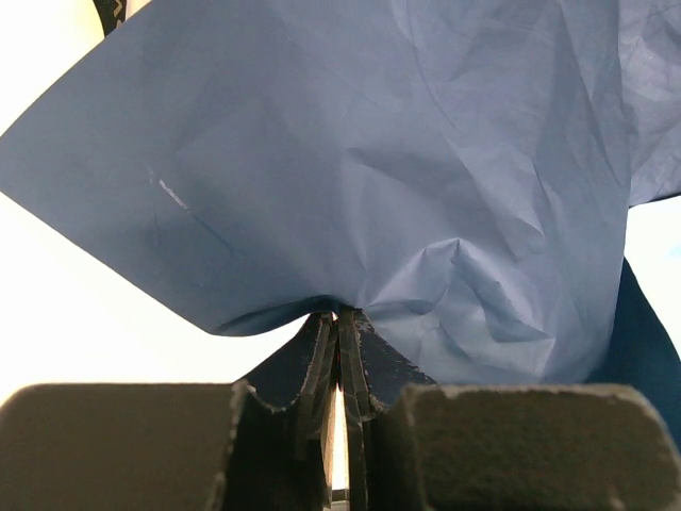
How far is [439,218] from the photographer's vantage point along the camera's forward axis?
0.577ft

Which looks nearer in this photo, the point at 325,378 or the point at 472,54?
the point at 325,378

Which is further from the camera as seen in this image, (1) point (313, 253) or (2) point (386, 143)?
(2) point (386, 143)

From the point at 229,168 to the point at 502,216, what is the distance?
12.2 centimetres

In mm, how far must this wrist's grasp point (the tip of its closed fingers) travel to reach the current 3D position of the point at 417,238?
43

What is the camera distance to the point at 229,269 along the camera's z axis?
0.141 m

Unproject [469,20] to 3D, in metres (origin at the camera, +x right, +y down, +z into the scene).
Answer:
(0.055, -0.105, 0.179)

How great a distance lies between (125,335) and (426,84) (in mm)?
211

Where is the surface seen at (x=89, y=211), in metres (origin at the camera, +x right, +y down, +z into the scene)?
(-0.078, -0.016, 0.128)

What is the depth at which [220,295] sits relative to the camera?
14.2cm

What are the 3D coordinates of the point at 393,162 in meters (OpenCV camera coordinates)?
(0.020, -0.040, 0.167)

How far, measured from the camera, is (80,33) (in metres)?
0.184

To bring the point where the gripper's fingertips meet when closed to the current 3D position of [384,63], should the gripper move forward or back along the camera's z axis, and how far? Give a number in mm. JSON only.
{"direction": "forward", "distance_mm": 20}

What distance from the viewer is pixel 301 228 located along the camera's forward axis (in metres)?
0.145

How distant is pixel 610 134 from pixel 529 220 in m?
0.064

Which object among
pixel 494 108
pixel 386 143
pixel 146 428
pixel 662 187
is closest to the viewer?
pixel 146 428

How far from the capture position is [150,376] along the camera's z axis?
0.253 metres

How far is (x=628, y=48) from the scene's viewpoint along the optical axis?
197 mm

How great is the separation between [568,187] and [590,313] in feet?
0.230

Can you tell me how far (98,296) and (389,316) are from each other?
0.172 m

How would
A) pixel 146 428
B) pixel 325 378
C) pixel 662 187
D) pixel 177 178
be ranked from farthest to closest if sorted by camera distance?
pixel 662 187
pixel 177 178
pixel 325 378
pixel 146 428

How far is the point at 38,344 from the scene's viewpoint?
0.790 ft

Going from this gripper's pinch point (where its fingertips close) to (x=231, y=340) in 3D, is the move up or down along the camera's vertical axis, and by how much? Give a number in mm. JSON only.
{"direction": "down", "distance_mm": 29}

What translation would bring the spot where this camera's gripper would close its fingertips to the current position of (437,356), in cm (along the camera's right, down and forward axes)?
(4.1, 2.2, 2.5)

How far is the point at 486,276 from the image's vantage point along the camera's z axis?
0.587 feet

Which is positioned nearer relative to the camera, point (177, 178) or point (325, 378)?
point (325, 378)
